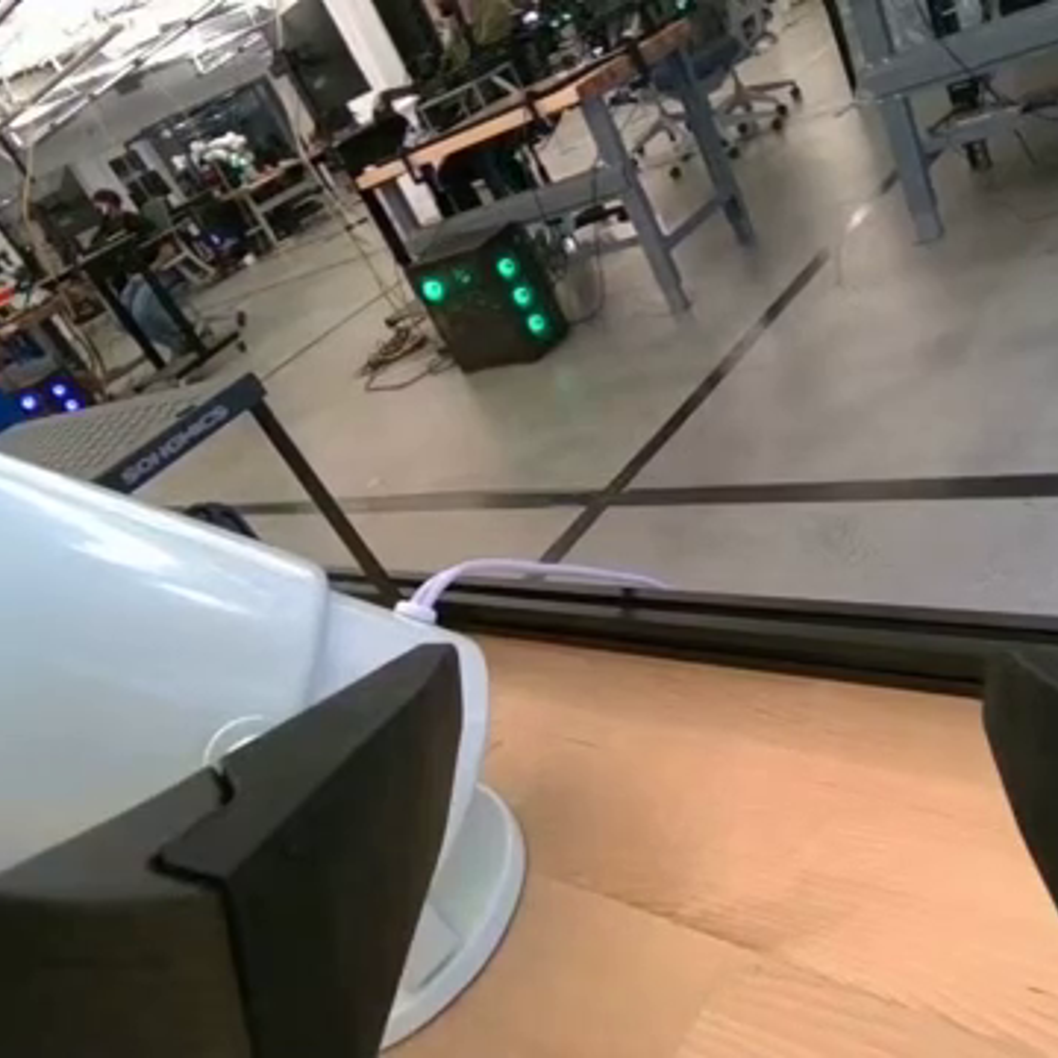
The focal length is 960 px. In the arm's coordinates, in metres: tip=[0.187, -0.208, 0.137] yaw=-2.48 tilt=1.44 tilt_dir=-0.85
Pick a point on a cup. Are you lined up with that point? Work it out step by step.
Cup: pixel (124, 689)
Where the gripper would land, going straight down: below the image
Offset right in the image ≈ -0.150 m
Offset up in the image ≈ 0.089 m
Image right, in the arm's axes = (cos(yaw), sin(yaw)) = (cos(-2.48), sin(-2.48)) = (-0.789, -0.614)
Image up, in the arm's axes = (-sin(yaw), cos(yaw)) = (0.614, -0.789)
Move = offset right · image right + offset up · image up = -0.150 · (-0.789, -0.614) + 0.089 · (0.614, -0.789) = (0.173, 0.022) m
Target = tip + move = (0.187, -0.208) + (0.173, 0.022) = (0.360, -0.186) m
Length of the move = √(0.173² + 0.022²) = 0.174 m
Lined up (within 0.02 m)? 0.174 ≥ 0.02, so no
